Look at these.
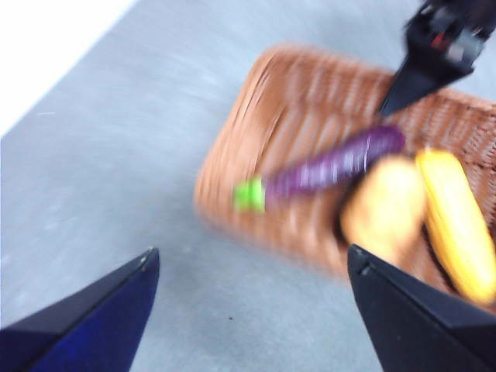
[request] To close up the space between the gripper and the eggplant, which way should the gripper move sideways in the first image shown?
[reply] Right
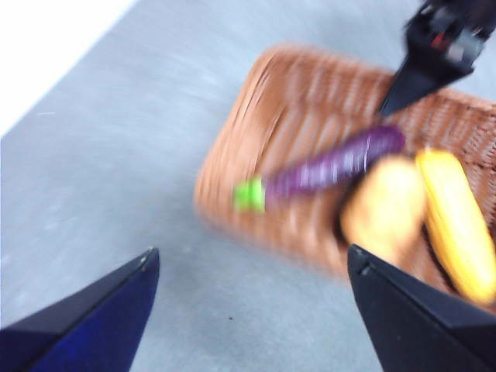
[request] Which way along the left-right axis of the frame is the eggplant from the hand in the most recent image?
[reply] Right
